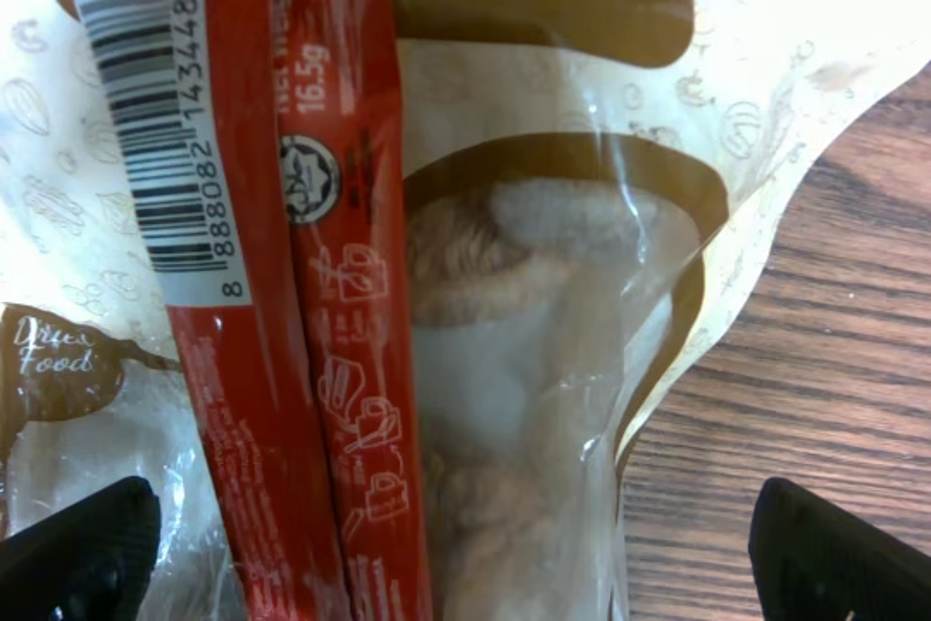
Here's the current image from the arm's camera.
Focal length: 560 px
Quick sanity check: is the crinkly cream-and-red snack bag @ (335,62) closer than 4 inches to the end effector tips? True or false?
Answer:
true
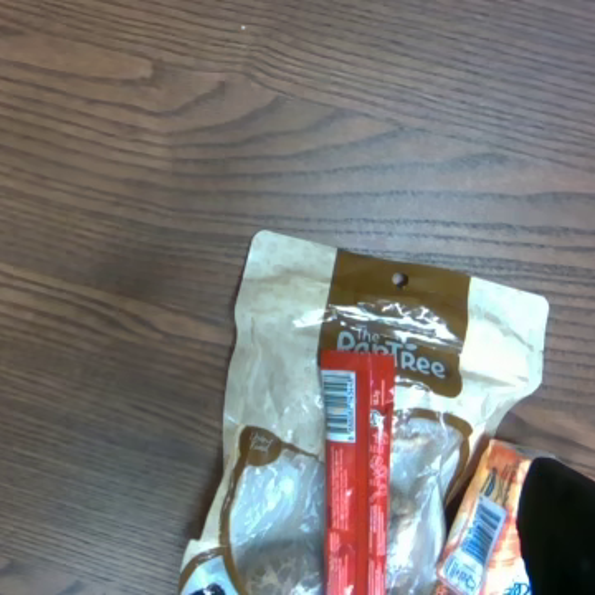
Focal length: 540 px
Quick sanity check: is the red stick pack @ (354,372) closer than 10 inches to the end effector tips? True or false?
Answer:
true
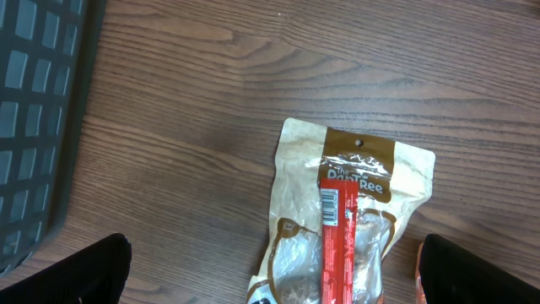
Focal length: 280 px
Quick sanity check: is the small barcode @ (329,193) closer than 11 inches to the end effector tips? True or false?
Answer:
true
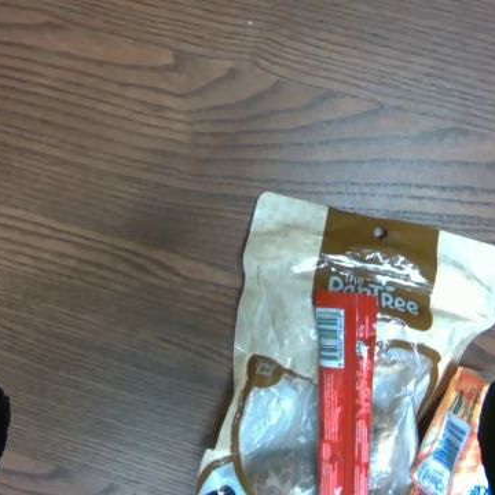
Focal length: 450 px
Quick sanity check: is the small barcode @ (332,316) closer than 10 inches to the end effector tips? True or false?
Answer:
true
